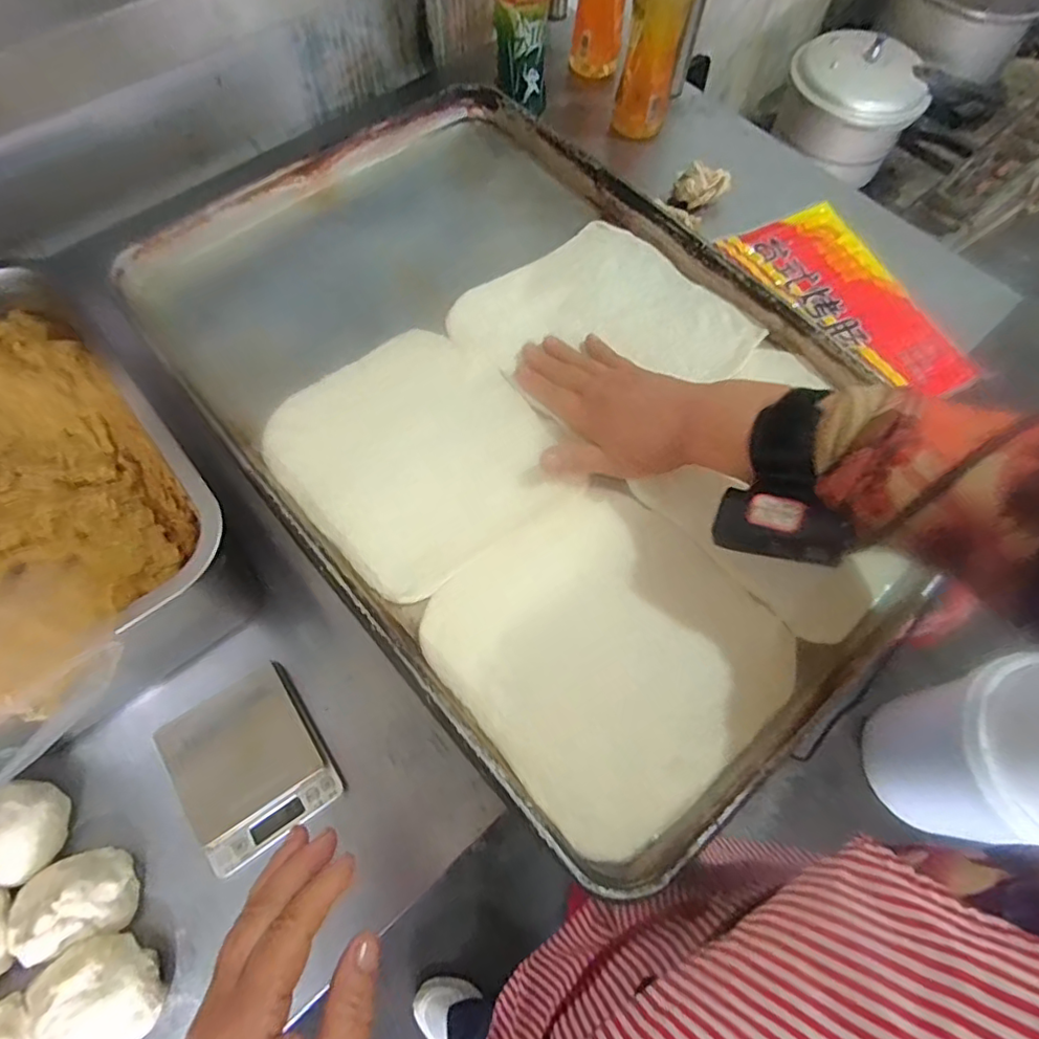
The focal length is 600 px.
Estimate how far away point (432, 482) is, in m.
0.442
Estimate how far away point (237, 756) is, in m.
0.454
